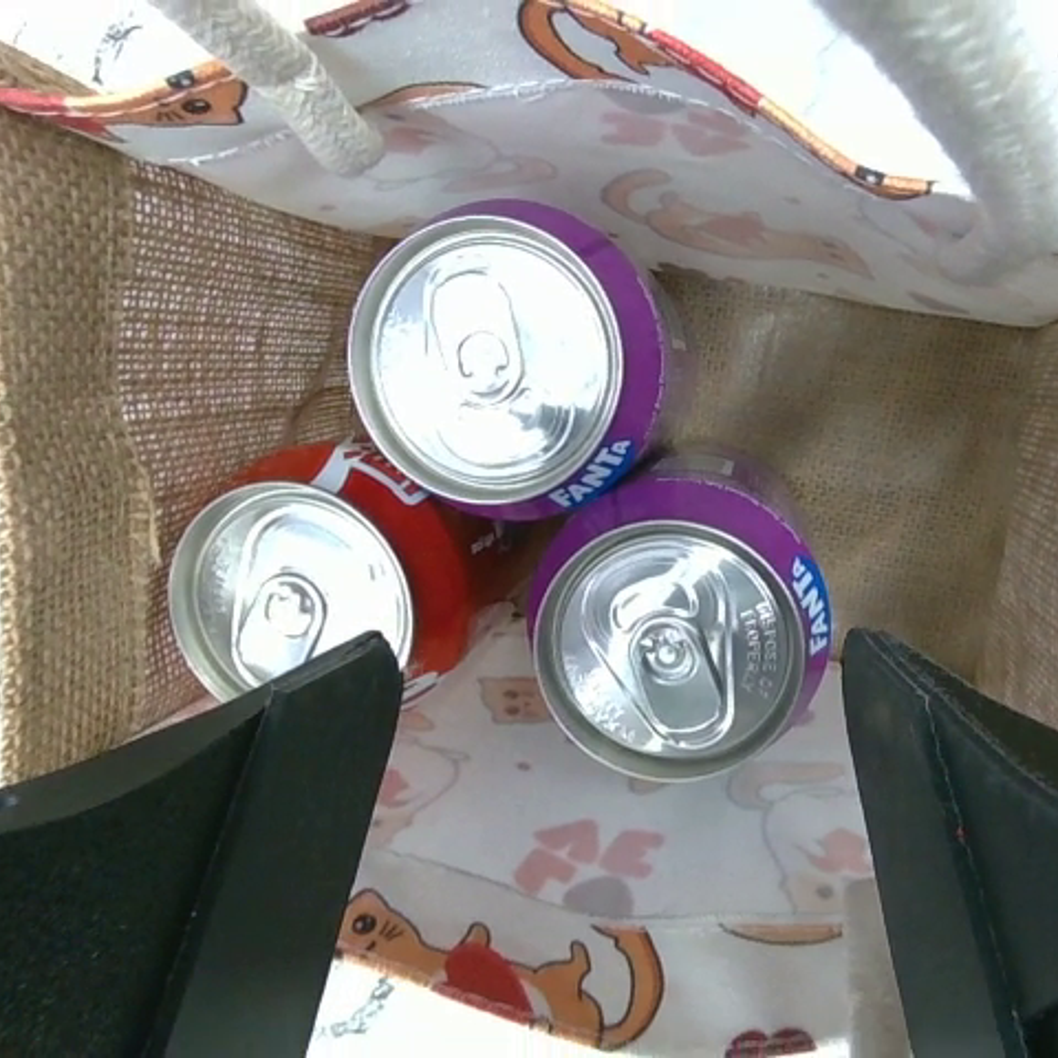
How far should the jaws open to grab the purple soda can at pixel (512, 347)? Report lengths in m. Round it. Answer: 0.06 metres
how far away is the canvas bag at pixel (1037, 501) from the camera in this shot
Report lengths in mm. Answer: It's roughly 195 millimetres from the lens.
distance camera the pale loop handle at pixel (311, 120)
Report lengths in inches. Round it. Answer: Maybe 5 inches.
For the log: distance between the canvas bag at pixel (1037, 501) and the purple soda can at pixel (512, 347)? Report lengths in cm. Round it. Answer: About 12 centimetres.
